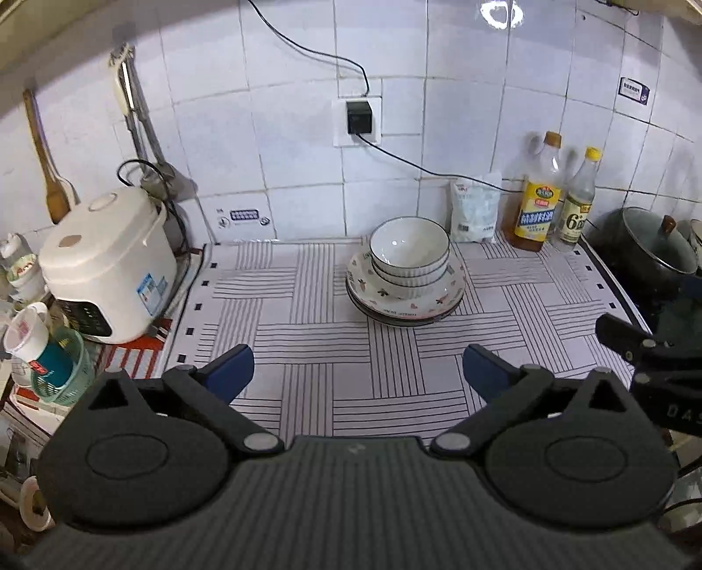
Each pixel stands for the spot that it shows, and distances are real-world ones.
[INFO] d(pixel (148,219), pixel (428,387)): 0.533 m
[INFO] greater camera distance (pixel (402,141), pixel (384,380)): pixel (402,141)
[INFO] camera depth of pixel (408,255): 0.494 m
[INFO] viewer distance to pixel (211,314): 0.549 m
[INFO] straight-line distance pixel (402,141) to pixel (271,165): 0.248 m
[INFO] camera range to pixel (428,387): 0.440 m
